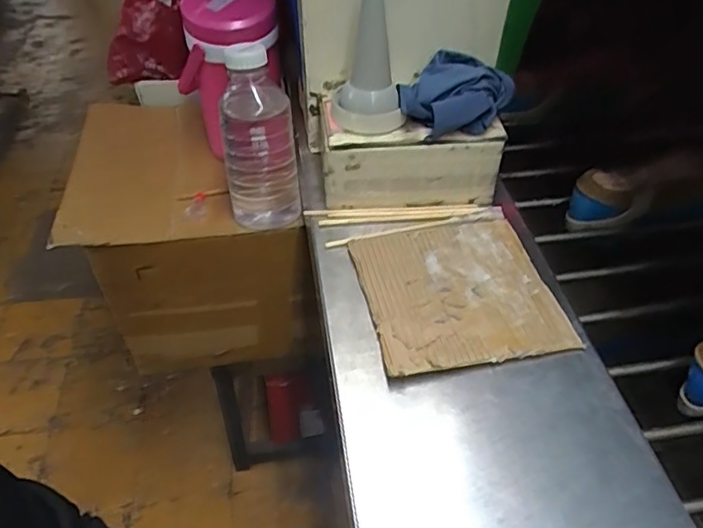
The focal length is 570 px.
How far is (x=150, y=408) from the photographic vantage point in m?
1.378

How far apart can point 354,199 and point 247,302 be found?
0.288m

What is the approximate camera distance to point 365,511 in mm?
411

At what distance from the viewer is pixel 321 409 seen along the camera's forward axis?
1.170m

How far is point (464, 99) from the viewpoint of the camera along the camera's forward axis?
0.590 m

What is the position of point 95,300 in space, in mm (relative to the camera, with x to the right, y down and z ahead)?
(-703, 101, 1567)

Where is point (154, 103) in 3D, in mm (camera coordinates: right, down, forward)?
(-333, -270, 963)

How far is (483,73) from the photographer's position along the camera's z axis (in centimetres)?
60.7

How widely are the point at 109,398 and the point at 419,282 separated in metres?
1.105

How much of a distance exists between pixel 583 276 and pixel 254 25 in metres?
0.502

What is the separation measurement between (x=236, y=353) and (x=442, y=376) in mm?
522

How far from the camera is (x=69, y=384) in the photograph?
4.712 ft

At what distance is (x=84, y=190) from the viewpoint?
0.789 m

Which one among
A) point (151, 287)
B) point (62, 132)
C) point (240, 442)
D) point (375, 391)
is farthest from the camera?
point (62, 132)

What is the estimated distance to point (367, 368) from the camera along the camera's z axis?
49.7 cm

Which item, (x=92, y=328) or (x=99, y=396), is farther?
(x=92, y=328)

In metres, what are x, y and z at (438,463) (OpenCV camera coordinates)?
(0.066, 0.151, 0.434)

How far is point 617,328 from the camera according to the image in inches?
23.81

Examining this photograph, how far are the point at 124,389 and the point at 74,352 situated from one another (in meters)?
0.225

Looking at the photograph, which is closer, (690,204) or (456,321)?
(456,321)

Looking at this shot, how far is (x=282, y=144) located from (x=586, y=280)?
0.386 m

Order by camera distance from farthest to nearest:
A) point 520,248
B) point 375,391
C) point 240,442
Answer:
1. point 240,442
2. point 520,248
3. point 375,391

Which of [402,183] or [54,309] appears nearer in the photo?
[402,183]
